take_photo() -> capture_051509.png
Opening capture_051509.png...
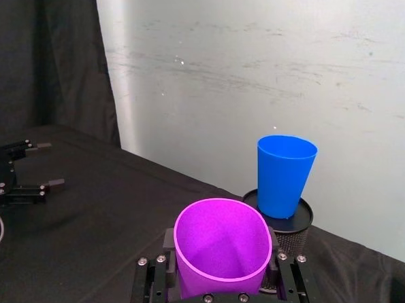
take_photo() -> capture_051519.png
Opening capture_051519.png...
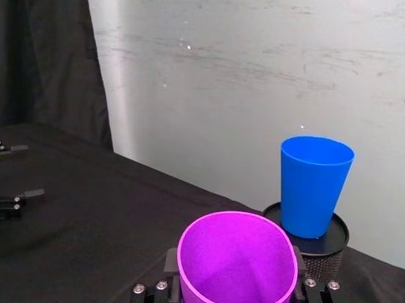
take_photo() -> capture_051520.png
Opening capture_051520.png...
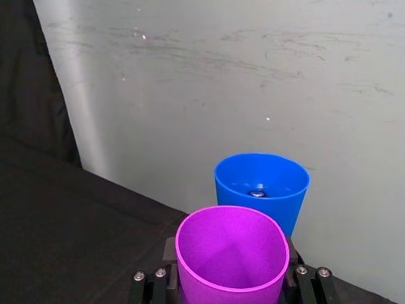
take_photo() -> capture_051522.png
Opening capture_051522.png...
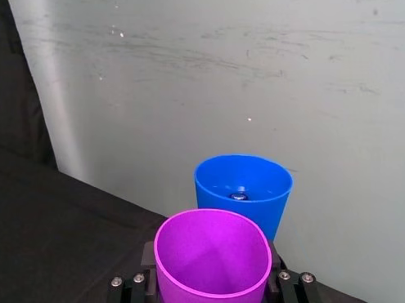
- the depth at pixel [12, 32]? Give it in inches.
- I'd say 29.7 inches.
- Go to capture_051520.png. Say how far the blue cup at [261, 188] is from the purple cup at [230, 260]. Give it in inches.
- My estimate is 3.5 inches.
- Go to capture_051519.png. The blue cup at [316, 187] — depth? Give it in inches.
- 10.7 inches or so.
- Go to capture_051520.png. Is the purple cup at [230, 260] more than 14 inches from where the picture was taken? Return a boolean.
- false
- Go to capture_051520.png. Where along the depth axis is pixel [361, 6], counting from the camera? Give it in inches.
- I'd say 18.8 inches.
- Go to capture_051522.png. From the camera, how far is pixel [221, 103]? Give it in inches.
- About 26.4 inches.
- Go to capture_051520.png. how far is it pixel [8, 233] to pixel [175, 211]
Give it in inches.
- Close to 8.8 inches.
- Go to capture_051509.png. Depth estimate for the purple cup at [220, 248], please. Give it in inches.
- I'd estimate 6.6 inches.
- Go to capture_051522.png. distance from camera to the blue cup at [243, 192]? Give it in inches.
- Roughly 9.4 inches from the viewpoint.
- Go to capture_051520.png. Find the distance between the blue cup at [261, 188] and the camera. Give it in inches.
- The camera is 9.4 inches from the blue cup at [261, 188].
